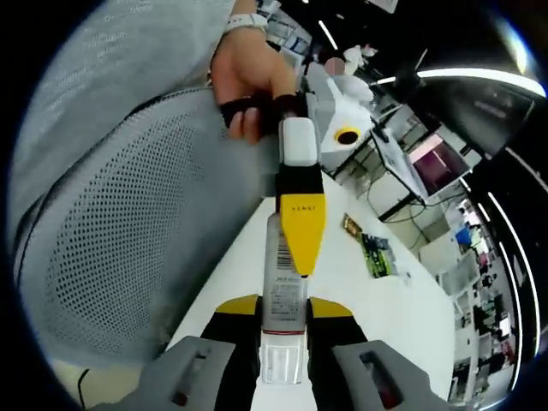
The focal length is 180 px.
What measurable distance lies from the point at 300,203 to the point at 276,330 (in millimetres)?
79

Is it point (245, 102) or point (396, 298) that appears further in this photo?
point (396, 298)

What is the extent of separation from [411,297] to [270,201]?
478mm

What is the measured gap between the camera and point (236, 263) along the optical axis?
0.733 feet

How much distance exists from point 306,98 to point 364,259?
1.128 feet

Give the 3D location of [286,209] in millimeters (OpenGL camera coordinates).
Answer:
(1, 3, -102)

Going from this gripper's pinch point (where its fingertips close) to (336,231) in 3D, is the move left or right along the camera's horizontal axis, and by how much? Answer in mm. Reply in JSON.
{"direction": "right", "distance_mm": 93}

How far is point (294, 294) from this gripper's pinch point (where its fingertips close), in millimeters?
25

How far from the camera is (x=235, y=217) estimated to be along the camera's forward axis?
25.7 cm

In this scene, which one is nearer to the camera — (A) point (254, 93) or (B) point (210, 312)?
(A) point (254, 93)

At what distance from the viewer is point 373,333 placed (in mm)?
263

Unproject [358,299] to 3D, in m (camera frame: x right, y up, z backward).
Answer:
(0.137, -0.159, -0.292)

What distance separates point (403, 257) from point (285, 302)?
0.534m

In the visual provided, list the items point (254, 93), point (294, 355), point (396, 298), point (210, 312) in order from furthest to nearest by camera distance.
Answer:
point (396, 298) > point (210, 312) > point (254, 93) > point (294, 355)

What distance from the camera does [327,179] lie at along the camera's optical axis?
18.06 inches

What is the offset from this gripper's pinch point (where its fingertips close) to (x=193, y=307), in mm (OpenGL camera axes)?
(-113, -49, -37)

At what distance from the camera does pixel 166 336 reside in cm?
13.5

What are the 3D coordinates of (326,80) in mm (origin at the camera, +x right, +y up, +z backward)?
(38, 121, -129)

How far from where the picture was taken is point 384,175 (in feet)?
5.498

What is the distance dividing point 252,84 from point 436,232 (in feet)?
12.491

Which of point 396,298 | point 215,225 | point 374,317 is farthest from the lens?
point 396,298

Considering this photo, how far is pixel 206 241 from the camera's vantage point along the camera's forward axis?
214 mm

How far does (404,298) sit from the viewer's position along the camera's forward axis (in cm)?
37.0

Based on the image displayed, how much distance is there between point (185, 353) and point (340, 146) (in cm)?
20.0

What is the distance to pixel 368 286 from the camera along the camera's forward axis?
1.062 ft

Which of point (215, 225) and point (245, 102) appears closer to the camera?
point (245, 102)

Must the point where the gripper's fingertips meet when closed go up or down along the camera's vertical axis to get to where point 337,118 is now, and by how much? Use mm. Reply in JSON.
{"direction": "up", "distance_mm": 138}
